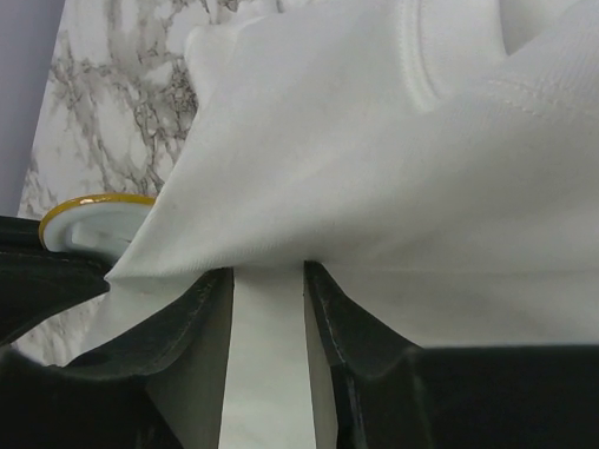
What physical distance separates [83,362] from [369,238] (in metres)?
0.072

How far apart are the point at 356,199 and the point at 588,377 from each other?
76 millimetres

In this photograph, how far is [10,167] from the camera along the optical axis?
57.7 cm

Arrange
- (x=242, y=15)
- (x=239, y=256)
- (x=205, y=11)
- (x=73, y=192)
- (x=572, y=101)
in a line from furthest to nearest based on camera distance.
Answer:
(x=73, y=192)
(x=205, y=11)
(x=242, y=15)
(x=239, y=256)
(x=572, y=101)

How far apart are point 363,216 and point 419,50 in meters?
0.059

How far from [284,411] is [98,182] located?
279 mm

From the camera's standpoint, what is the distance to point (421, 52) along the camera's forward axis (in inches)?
5.31

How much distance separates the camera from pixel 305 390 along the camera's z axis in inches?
9.35

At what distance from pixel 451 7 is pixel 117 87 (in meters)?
0.336

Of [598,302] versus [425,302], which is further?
[425,302]

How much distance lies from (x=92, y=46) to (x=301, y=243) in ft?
1.356

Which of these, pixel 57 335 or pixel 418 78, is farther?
pixel 57 335

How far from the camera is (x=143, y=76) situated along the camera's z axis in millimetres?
365

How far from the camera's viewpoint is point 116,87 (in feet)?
1.306

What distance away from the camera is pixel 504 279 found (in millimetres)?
164

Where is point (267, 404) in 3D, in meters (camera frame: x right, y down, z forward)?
(-0.018, 0.099, 0.256)

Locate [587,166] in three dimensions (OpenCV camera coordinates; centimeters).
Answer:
(6.3, -1.3, 10.1)

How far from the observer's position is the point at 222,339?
0.394 ft

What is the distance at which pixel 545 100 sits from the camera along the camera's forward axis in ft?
0.301

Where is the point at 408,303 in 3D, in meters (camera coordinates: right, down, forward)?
(0.042, 0.031, 0.183)

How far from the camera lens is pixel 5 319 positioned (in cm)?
13.5

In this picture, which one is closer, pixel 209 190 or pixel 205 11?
pixel 209 190

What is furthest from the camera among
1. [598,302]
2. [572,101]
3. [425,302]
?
[425,302]
